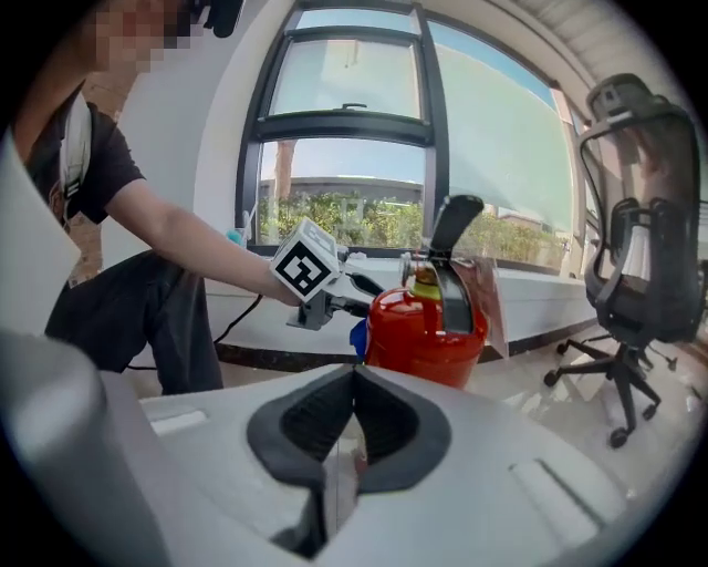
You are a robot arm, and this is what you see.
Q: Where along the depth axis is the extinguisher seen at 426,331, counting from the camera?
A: 12.4 centimeters.
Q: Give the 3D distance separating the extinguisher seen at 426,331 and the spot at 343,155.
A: 89.7 centimeters.
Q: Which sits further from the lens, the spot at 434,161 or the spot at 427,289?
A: The spot at 434,161.
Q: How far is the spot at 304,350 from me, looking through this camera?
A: 53.7 centimeters.
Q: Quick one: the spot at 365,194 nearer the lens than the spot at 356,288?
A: No.
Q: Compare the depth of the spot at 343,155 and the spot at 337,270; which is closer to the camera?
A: The spot at 337,270.
